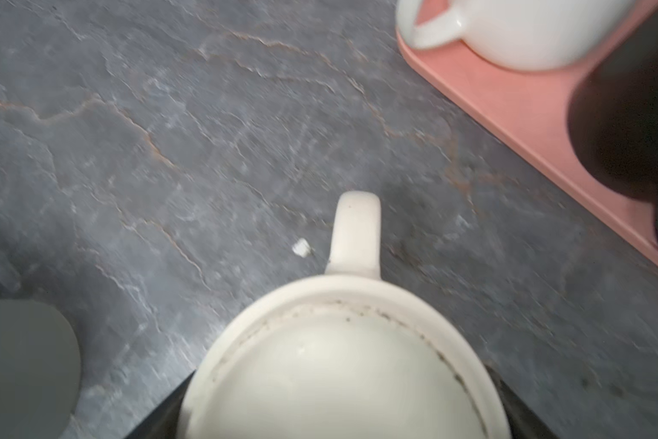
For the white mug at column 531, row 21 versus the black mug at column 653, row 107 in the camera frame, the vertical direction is up.
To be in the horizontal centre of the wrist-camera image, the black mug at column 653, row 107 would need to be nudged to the left.
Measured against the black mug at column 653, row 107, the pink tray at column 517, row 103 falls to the left in the image.
